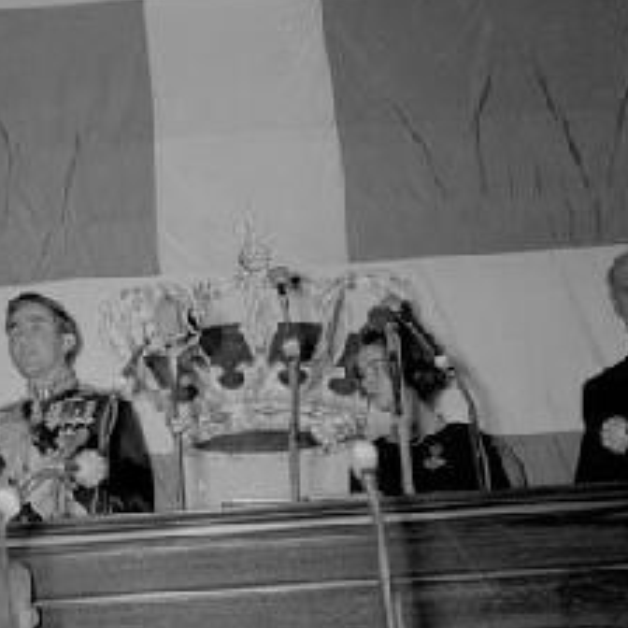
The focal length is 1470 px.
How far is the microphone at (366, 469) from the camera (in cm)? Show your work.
Opposite edges: (365, 439), (364, 492)
True size parallel to the image plane: about 8.9 cm
Size in pixels = sqrt((365 - 364)^2 + (492 - 439)^2) = 53 px
Distance from the camera = focal length * true size / size in pixels = 1470 * 8.9 / 53 = 246.8 cm
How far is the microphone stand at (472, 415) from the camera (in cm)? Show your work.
Opposite edges: (455, 358), (488, 491)
True size parallel to the image plane: about 37.1 cm
Size in pixels = sqrt((488 - 455)^2 + (491 - 358)^2) = 137 px
Distance from the camera = focal length * true size / size in pixels = 1470 * 37.1 / 137 = 398.1 cm
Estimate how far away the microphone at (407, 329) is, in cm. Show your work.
Opposite edges: (388, 294), (448, 373)
True size parallel to the image plane: about 28.6 cm
Size in pixels = sqrt((448 - 388)^2 + (373 - 294)^2) = 99 px
Distance from the camera = focal length * true size / size in pixels = 1470 * 28.6 / 99 = 424.7 cm
